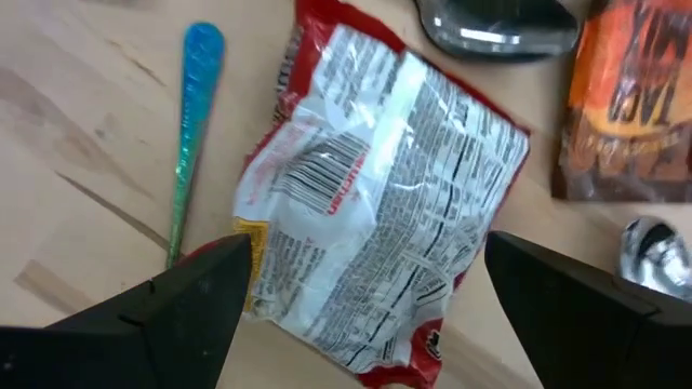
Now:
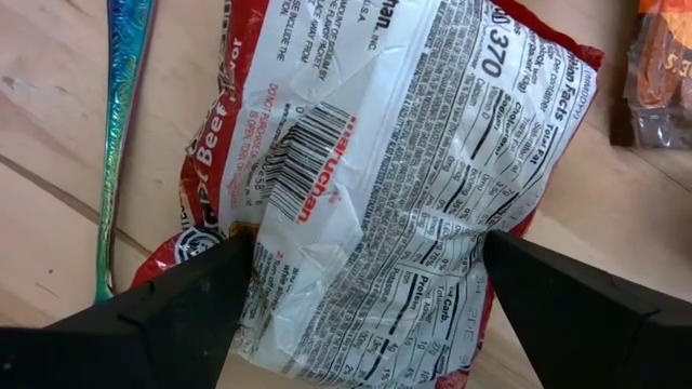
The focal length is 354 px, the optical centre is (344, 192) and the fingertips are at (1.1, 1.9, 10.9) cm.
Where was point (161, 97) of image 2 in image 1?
[217, 151]
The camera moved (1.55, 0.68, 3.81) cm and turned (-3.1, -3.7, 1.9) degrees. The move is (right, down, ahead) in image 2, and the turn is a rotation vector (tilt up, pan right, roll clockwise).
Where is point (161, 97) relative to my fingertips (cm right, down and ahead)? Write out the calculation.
Match in image 1: (217, 151)
Lens distortion: small
With the camera's turn undone = (217, 151) rotated by (3.1, 3.7, -1.9) degrees = (240, 136)
Disparity in x = 240 − 161 = 79 px
Pixels from centre = 240 − 344 = -104 px
Depth = (focal length × move right − pixels from centre × move ahead) ÷ disparity = (354 × 1.55 − (-104) × 3.81) ÷ 79 = (548.7 − (-396.24)) ÷ 79 = 944.94 ÷ 79 = 12.0 cm
Right of the camera = (x − centre x) × depth ÷ focal length = (161 − 344) × 12.0 ÷ 354 = -6.2 cm
Down from the camera = (y − centre y) × depth ÷ focal length = (97 − 192) × 12.0 ÷ 354 = -3.2 cm
From the fingertips = (right, down, depth) − fingertips = (-6.2, -3.2, 12.0) − (1.1, 1.9, 10.9) = (-7.3, -5.1, 1.1) cm
Would closing now pinch that exact spot? no
